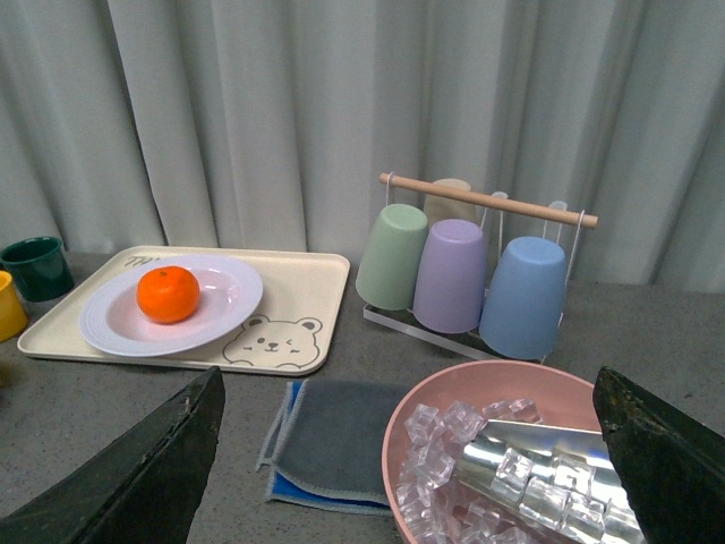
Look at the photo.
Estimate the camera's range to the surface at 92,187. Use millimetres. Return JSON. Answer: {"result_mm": 690}
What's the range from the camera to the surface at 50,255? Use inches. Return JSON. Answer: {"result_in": 25.0}
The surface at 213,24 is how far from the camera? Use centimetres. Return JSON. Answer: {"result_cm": 56.8}
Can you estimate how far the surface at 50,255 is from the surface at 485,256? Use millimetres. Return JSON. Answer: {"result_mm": 595}
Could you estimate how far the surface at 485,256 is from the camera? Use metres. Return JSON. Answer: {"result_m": 0.463}
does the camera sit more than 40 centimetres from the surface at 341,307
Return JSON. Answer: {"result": true}
